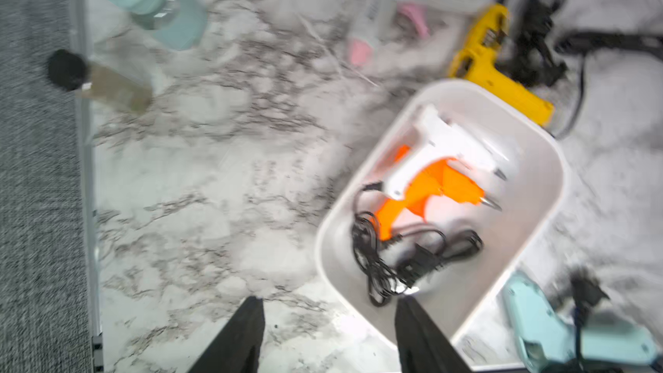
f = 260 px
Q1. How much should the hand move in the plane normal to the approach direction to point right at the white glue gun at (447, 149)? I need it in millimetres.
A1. right 133 / down 28

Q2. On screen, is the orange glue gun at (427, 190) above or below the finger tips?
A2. Above

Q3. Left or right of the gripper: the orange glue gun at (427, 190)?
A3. right

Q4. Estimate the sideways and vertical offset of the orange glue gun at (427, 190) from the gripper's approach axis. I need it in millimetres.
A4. right 116 / down 71

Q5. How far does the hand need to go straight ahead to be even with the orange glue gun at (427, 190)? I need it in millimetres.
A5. 185

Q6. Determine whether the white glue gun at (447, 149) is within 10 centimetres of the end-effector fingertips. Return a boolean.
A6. False

